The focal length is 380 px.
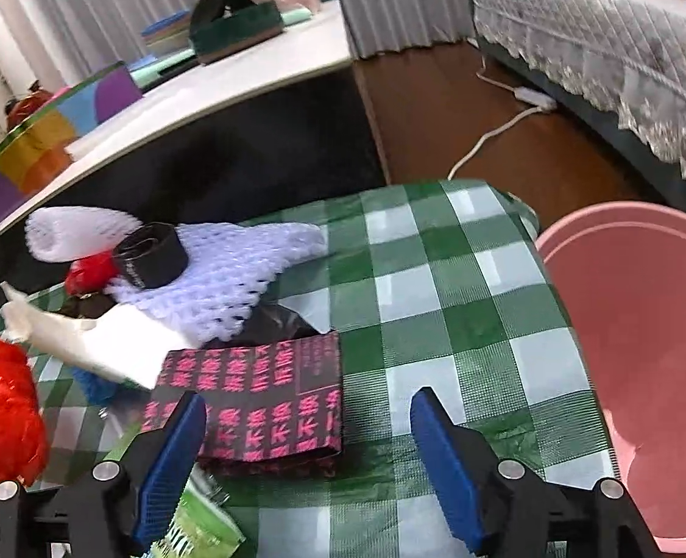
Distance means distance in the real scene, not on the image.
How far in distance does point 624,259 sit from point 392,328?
0.231 meters

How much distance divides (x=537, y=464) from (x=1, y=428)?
23.5 centimetres

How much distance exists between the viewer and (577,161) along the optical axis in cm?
72.8

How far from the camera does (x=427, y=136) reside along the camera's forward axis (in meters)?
0.970

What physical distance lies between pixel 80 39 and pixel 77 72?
0.930 feet

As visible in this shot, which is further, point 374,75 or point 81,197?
point 374,75

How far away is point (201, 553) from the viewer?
4.52 inches

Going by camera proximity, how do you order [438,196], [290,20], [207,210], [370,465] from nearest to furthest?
[370,465], [438,196], [207,210], [290,20]

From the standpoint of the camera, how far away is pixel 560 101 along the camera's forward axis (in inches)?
32.31

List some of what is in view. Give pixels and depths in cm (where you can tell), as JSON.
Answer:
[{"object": "pink bin", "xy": [673, 368]}, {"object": "dark packet", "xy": [259, 411], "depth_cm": 12.7}]

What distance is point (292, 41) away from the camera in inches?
13.68

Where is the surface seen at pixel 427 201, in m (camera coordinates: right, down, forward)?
(0.057, -0.052, 0.243)

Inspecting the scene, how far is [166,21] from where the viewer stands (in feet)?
1.938

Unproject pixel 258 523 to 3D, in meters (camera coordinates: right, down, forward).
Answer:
(-0.033, 0.102, 0.129)

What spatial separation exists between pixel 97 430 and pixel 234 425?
13.6 centimetres

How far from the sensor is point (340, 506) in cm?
12.8

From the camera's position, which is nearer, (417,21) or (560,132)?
(560,132)

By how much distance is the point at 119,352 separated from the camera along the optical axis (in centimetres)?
17.8
